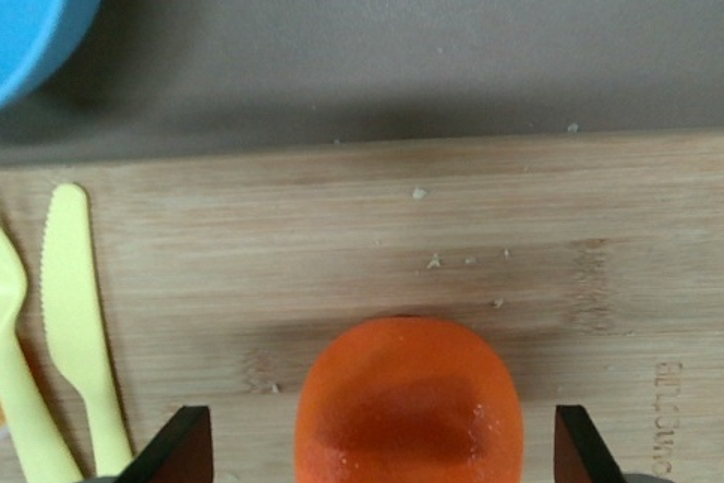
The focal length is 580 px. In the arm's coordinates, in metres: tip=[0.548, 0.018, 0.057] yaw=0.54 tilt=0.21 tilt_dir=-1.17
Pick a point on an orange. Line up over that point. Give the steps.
Orange: at (408, 440)
Spot straight below the gripper: (385, 418)
Gap right in the picture ≈ 0.007 m
Gap up in the picture ≈ -0.004 m
Picture right, in the arm's axes = (cos(yaw), sin(yaw)) = (cos(0.54), sin(0.54)) = (0.858, 0.514)
Picture up, in the arm's axes = (-sin(yaw), cos(yaw)) = (-0.514, 0.858)
Move = gap right · picture right + gap up · picture up = 0.007 · (0.858, 0.514) + (-0.004) · (-0.514, 0.858) = (0.008, 0.000) m
New position = tip + move = (0.548, 0.018) + (0.008, 0.000) = (0.556, 0.018) m
Distance to move = √(0.008² + 0.000²) = 0.008 m
Lined up before the move (within 0.02 m)? 0.008 < 0.02, so yes
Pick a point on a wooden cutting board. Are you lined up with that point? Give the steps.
Wooden cutting board: at (591, 252)
Spot straight below the gripper: (385, 418)
Gap right in the picture ≈ 0.069 m
Gap up in the picture ≈ 0.029 m
Picture right, in the arm's axes = (cos(yaw), sin(yaw)) = (cos(0.54), sin(0.54)) = (0.858, 0.514)
Picture up, in the arm's axes = (-sin(yaw), cos(yaw)) = (-0.514, 0.858)
Move = gap right · picture right + gap up · picture up = 0.069 · (0.858, 0.514) + 0.029 · (-0.514, 0.858) = (0.044, 0.060) m
New position = tip + move = (0.548, 0.018) + (0.044, 0.060) = (0.592, 0.078) m
Distance to move = √(0.044² + 0.060²) = 0.074 m
Lined up (within 0.02 m)? 0.074 ≥ 0.02, so no
